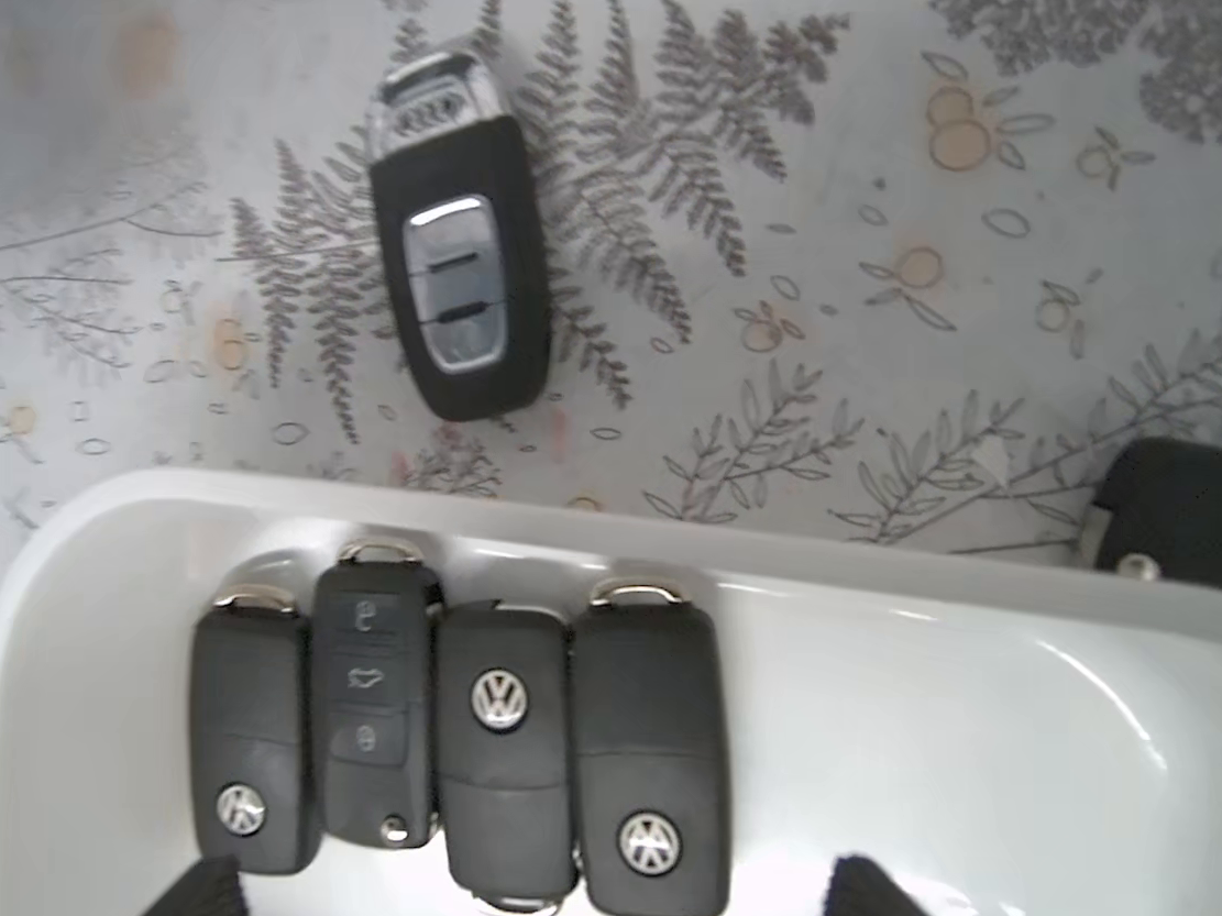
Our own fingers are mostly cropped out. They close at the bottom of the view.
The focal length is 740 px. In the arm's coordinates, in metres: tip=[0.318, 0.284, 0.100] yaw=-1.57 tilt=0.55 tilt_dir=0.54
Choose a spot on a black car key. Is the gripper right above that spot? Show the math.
Black car key: at (647, 694)
Where the gripper would land: (625, 735)
Offset right in the image ≈ 0.004 m
Offset up in the image ≈ 0.008 m
Image right, in the arm's axes = (cos(yaw), sin(yaw)) = (cos(-1.57), sin(-1.57)) = (0.001, -1.000)
Image up, in the arm's axes = (-sin(yaw), cos(yaw)) = (1.000, 0.001)
Move = offset right × image right + offset up × image up = 0.004 × (0.001, -1.000) + 0.008 × (1.000, 0.001) = (0.008, -0.004) m
Target = tip + move = (0.318, 0.284) + (0.008, -0.004) = (0.326, 0.280) m
Distance to move = √(0.008² + (-0.004)²) = 0.009 m
Lined up (within 0.02 m)? 0.009 < 0.02, so yes
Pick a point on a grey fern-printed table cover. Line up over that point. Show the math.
Grey fern-printed table cover: at (1036, 140)
Where the gripper would land: (625, 735)
Offset right in the image ≈ 0.079 m
Offset up in the image ≈ 0.115 m
Image right, in the arm's axes = (cos(yaw), sin(yaw)) = (cos(-1.57), sin(-1.57)) = (0.001, -1.000)
Image up, in the arm's axes = (-sin(yaw), cos(yaw)) = (1.000, 0.001)
Move = offset right × image right + offset up × image up = 0.079 × (0.001, -1.000) + 0.115 × (1.000, 0.001) = (0.115, -0.079) m
Target = tip + move = (0.318, 0.284) + (0.115, -0.079) = (0.433, 0.205) m
Distance to move = √(0.115² + (-0.079)²) = 0.140 m
Lined up before the move (within 0.02 m)? 0.140 ≥ 0.02, so no
